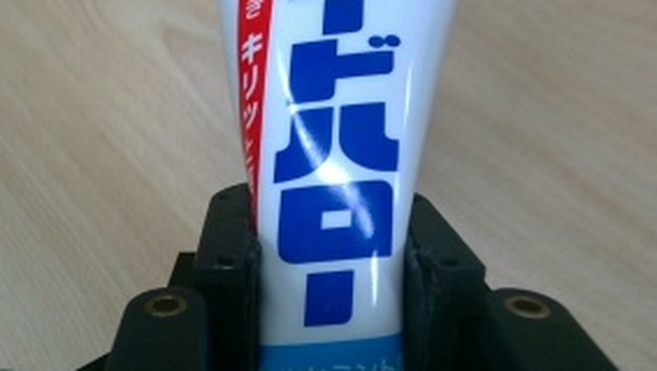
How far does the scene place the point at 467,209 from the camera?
153 mm

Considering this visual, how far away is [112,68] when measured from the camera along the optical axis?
171 mm

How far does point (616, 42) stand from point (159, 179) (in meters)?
0.150

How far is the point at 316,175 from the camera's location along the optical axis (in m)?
0.083

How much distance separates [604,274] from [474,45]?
0.079 meters

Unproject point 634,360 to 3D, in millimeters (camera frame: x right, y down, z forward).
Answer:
(79, 46, 139)

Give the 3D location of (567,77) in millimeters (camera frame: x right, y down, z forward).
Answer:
(73, -33, 165)

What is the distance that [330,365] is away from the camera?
77 mm

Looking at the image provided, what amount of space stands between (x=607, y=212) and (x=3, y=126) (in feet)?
0.639

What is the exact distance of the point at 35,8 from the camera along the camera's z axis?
180mm

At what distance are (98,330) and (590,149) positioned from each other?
156 millimetres

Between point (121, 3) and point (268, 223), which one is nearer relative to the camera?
point (268, 223)

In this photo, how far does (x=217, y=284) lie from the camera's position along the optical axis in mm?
72

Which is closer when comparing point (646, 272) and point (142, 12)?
point (646, 272)

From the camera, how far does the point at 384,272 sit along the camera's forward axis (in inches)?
3.23

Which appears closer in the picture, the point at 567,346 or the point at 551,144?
the point at 567,346

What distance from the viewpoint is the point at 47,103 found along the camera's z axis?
16.8 cm

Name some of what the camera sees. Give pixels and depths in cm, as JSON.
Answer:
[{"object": "toothpaste tube", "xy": [337, 124], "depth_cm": 8.3}]
